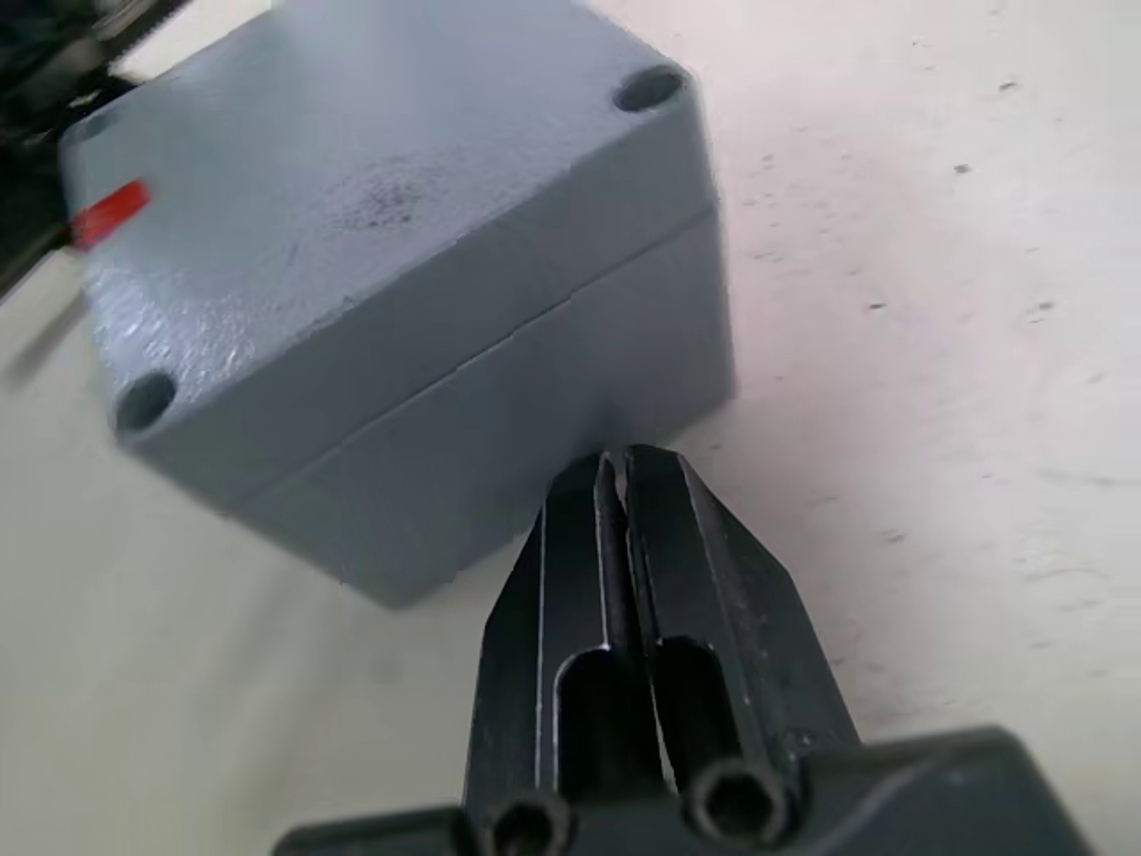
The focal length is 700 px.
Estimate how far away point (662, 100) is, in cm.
7.1
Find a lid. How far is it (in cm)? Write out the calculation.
Position in the image: (375, 181)
Opposite edges: (102, 346), (625, 33)
Size in the image = sqrt((625 - 102)^2 + (346 - 33)^2) = 610 px
Real size: about 6.5 cm
Distance = focal length * real size / size in the image = 700 * 6.5 / 610 = 7.5 cm
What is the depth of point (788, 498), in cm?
9.9
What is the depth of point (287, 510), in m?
0.081
